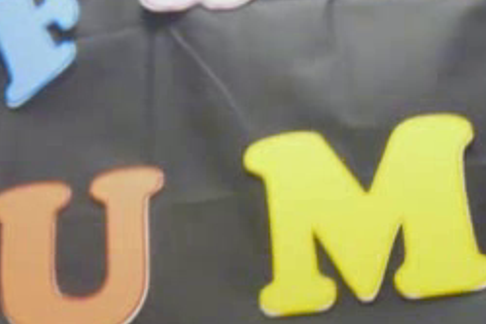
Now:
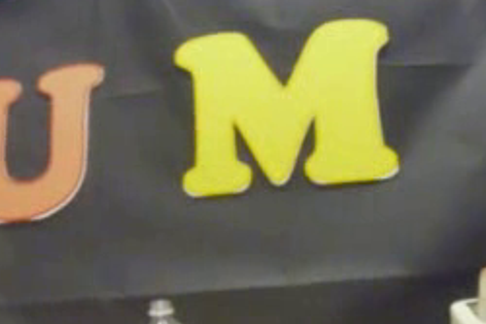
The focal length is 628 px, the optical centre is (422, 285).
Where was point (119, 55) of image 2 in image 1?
[179, 158]
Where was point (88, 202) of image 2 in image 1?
[152, 322]
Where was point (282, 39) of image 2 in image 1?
[360, 138]
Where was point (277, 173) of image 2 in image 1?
[364, 287]
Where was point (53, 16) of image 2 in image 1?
[102, 113]
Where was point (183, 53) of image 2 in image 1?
[252, 155]
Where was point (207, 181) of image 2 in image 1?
[286, 298]
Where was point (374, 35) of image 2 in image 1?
[458, 132]
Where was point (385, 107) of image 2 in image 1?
[477, 210]
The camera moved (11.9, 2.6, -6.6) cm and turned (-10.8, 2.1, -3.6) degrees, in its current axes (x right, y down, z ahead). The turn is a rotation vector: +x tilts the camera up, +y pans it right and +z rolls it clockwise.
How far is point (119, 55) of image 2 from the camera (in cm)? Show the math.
Match in image 1: (179, 158)
Lens distortion: too large to triangulate
Estimated depth ~ 88.6 cm
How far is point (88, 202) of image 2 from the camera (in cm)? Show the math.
Match in image 1: (152, 322)
Lens distortion: too large to triangulate
Estimated depth ~ 91.5 cm
